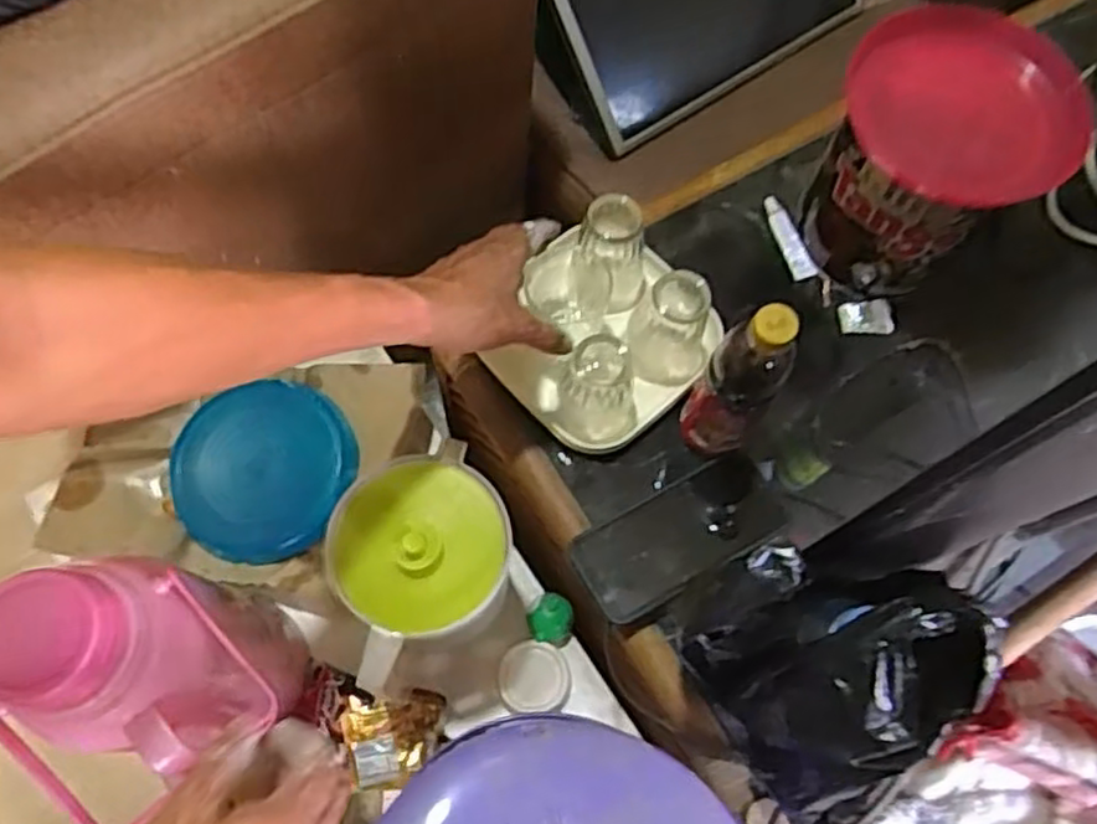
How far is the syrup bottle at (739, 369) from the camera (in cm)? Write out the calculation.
Edges: (790, 306), (691, 448)
Real size ≈ 12.9 cm
Size in the image = √((790 − 691)² + (448 − 306)²) = 173 px
Focal length ≈ 850 px
Distance = focal length × real size / size in the image = 850 × 12.9 / 173 = 63.4 cm
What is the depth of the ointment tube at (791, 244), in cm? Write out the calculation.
Edges: (767, 196), (808, 279)
Real size ≈ 8.8 cm
Size in the image = √((808 − 767)² + (279 − 196)²) = 93 px
Distance = focal length × real size / size in the image = 850 × 8.8 / 93 = 80.4 cm
